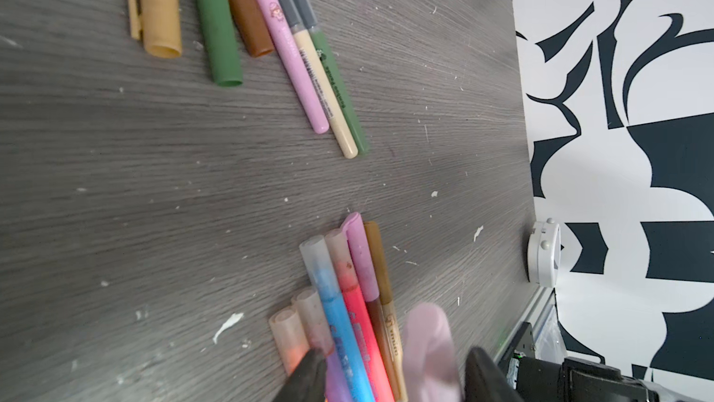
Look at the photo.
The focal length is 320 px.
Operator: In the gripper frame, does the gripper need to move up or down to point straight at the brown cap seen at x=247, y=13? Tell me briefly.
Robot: Move the gripper up.
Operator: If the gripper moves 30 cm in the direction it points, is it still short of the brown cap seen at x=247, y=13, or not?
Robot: No
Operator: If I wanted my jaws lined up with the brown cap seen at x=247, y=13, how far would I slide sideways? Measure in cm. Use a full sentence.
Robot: With respect to the gripper tips, the lateral displacement of the brown cap seen at x=247, y=13 is 7 cm to the left.
